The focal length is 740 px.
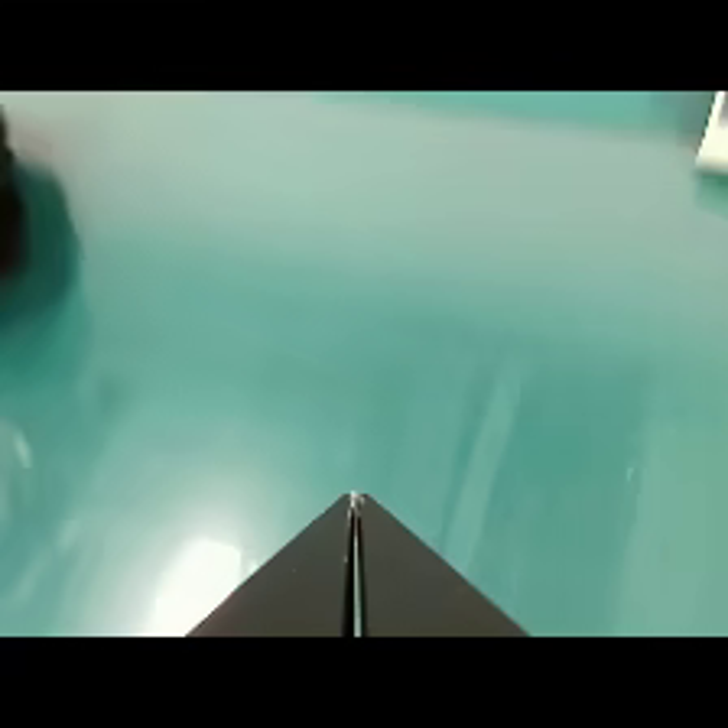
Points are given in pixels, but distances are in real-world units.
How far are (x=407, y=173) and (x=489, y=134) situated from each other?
2.71 inches

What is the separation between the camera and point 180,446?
1.647ft

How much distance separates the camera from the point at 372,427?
491mm

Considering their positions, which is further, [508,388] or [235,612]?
[508,388]

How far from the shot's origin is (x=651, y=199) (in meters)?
0.530

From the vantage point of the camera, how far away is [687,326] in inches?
19.48

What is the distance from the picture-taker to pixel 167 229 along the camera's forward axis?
566mm

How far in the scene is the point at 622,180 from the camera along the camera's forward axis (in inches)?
21.18

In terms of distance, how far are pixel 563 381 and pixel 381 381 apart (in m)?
0.119

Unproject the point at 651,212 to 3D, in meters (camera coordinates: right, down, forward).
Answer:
(0.237, -0.135, 0.527)

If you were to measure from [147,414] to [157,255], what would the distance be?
0.127 meters

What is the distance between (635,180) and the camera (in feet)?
1.762

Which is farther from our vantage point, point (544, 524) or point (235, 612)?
point (544, 524)

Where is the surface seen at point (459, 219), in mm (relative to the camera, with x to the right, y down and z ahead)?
(104, -135, 541)

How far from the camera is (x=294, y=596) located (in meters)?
0.115

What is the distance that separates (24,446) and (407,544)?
439 mm

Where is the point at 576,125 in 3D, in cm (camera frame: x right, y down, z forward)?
(19.5, -20.9, 55.8)

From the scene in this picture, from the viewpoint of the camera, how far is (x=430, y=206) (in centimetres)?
54.7

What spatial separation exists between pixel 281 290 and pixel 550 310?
0.188 m

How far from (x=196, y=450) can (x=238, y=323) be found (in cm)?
9.7
